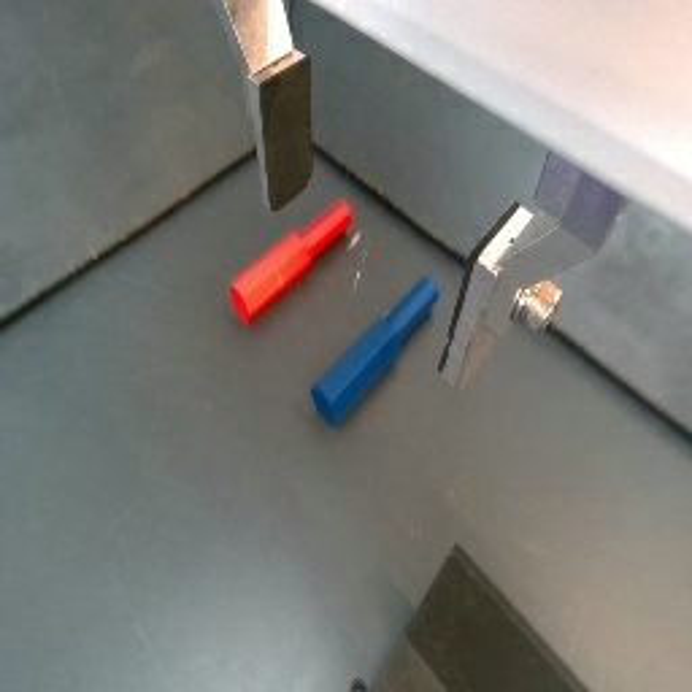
How far would I have to move to get from the surface at (496, 669) to the surface at (674, 406) in a straight line? Tell me briefly.
=> The distance separating the surface at (496, 669) and the surface at (674, 406) is roughly 16.8 centimeters.
How far does the camera sit from the surface at (217, 371)? Tell me briefly.
=> The surface at (217, 371) is at a depth of 26.2 centimeters.
need distance the surface at (158, 636) to the surface at (460, 398)
Tell me briefly.
=> From the surface at (158, 636) to the surface at (460, 398) it is 18.5 centimeters.
Work out how far the surface at (158, 636) is from the camera's viewpoint. Tell me briefly.
=> The surface at (158, 636) appears at a camera distance of 19.2 centimeters.
